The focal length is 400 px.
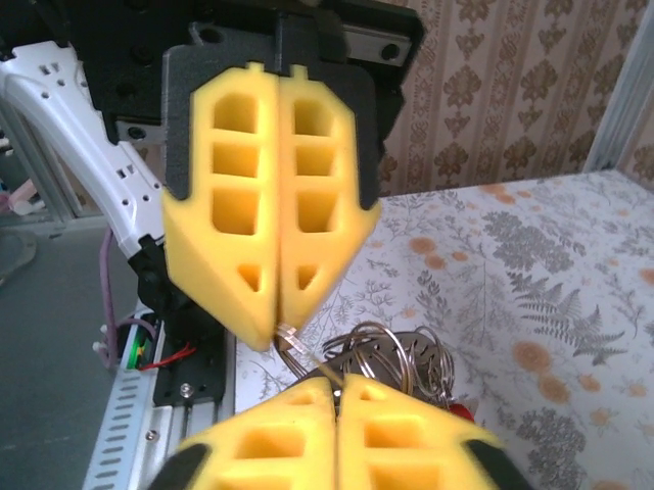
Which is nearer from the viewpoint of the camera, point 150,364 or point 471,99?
point 150,364

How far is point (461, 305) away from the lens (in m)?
0.495

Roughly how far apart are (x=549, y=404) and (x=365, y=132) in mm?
398

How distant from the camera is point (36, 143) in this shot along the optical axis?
604 mm

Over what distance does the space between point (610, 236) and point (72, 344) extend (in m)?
0.750

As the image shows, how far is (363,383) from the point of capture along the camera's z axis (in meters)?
0.085

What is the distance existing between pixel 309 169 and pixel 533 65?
73.5 cm

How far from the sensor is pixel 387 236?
614mm

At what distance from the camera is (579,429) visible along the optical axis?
369 millimetres

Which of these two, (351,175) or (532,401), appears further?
(532,401)

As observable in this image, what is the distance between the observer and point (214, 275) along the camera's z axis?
3.30 inches

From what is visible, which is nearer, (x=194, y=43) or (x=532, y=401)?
(x=194, y=43)

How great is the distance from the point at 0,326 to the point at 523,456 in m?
0.611

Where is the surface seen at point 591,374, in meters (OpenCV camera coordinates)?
(0.274, 0.136, 0.413)

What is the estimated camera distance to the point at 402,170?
0.764 metres

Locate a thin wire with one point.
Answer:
[305, 357]

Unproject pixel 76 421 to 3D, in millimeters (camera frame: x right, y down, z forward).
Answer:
(-255, 177, 396)

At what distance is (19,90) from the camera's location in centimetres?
33.3
